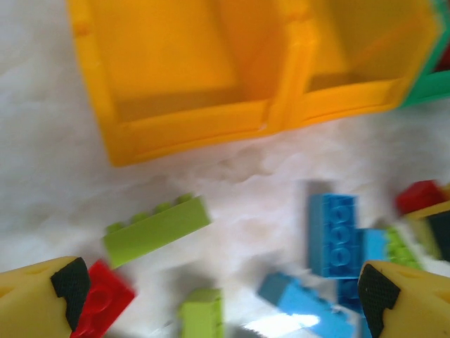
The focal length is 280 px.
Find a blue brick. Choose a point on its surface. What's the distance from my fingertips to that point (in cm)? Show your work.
Where the fingertips would meet: pixel (222, 272), depth ~ 9.4 cm
Blue brick: pixel (333, 246), depth ~ 21.4 cm
Forward = object depth - fingertip depth = 21.4 - 9.4 = 12.0 cm
Right of the fingertips ~ 8.7 cm
Down from the fingertips ~ 2.4 cm
Straight-line distance = sqrt(forward**2 + right**2 + down**2) = sqrt(12.0**2 + 8.7**2 + 2.4**2) = 15.0 cm
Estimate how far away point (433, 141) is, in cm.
29.2
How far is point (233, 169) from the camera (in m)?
0.22
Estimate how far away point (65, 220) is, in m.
0.18
